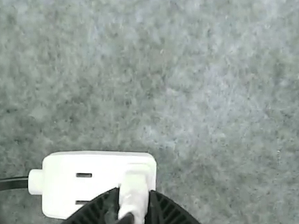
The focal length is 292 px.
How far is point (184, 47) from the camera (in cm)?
13.2
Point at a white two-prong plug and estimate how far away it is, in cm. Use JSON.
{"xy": [134, 189], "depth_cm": 11.7}
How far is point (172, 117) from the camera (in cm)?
13.8
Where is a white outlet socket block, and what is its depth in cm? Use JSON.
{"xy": [92, 183], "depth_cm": 12.3}
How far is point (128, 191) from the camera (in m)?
0.115
